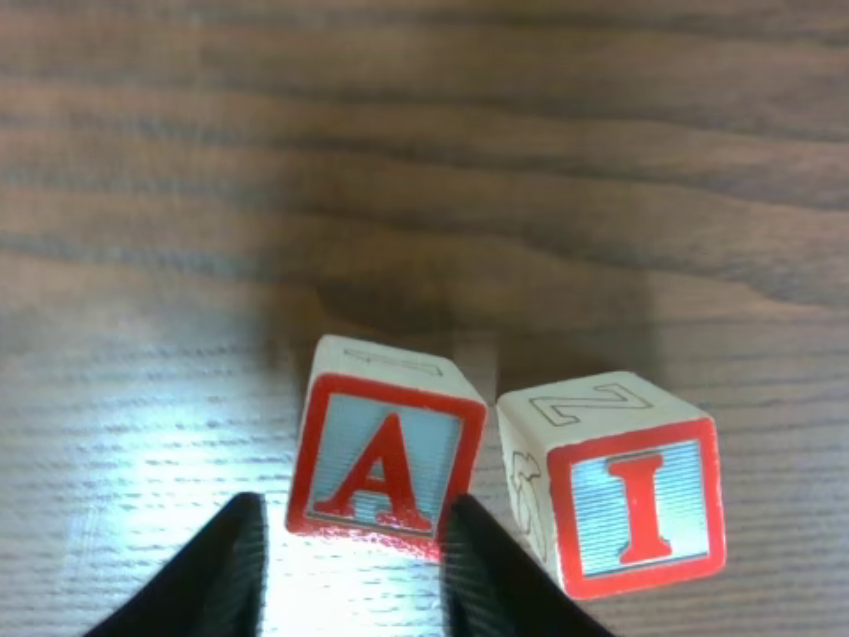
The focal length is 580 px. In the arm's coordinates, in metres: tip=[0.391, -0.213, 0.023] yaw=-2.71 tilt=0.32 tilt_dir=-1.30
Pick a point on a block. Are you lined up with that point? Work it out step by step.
Block: pixel (611, 445)
Spot straight below the gripper: (343, 518)
Offset right in the image ≈ 0.045 m
Offset up in the image ≈ 0.014 m
Image right, in the arm's axes = (cos(yaw), sin(yaw)) = (cos(-2.71), sin(-2.71)) = (-0.908, -0.418)
Image up, in the arm's axes = (-sin(yaw), cos(yaw)) = (0.418, -0.908)
Move = offset right × image right + offset up × image up = 0.045 × (-0.908, -0.418) + 0.014 × (0.418, -0.908) = (-0.035, -0.032) m
Target = tip + move = (0.391, -0.213) + (-0.035, -0.032) = (0.356, -0.245) m
Distance to move = √((-0.035)² + (-0.032)²) = 0.047 m
Lined up (within 0.02 m)? 0.047 ≥ 0.02, so no
